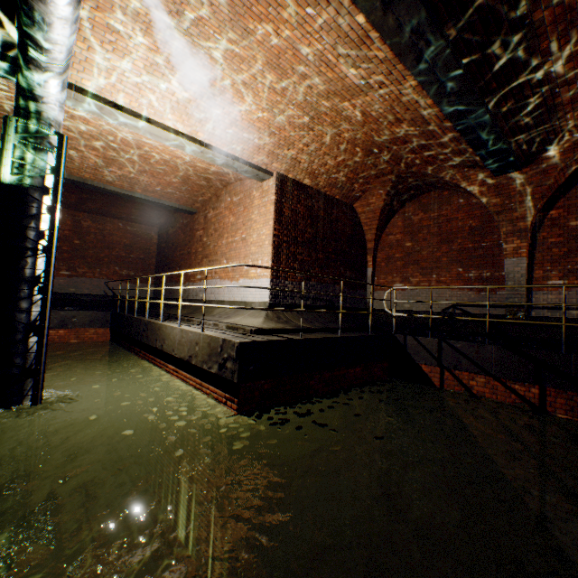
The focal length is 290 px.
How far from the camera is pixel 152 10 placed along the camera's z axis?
4.17 metres

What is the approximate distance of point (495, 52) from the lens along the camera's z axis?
428 cm

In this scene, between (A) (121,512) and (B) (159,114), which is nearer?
(B) (159,114)

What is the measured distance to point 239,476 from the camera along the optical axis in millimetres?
4793

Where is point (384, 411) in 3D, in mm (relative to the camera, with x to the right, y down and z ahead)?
(2585, 3320, 7840)

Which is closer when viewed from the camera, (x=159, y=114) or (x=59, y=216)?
(x=59, y=216)

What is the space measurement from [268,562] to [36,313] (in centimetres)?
590

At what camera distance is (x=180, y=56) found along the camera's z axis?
4906 millimetres

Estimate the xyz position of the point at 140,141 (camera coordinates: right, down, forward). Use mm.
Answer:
(-3847, -3824, 7484)

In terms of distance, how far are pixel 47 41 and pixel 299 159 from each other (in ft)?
17.5

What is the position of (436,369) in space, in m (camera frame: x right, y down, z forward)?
(3.70, 2.02, 7.23)

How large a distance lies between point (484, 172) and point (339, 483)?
8592 millimetres

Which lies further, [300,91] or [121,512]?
[121,512]

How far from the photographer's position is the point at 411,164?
320 inches

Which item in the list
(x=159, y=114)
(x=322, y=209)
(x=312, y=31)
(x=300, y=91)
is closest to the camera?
(x=312, y=31)

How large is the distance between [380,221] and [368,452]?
24.9 ft

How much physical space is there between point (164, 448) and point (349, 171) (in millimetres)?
8903

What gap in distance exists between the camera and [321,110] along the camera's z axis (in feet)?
20.0

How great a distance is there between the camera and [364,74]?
193 inches

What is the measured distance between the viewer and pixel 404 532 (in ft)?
22.8

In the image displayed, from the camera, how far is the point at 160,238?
50.4 feet

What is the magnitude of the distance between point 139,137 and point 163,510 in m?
8.96

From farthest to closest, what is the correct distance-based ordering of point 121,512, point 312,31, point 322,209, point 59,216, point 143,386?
point 322,209
point 143,386
point 121,512
point 59,216
point 312,31
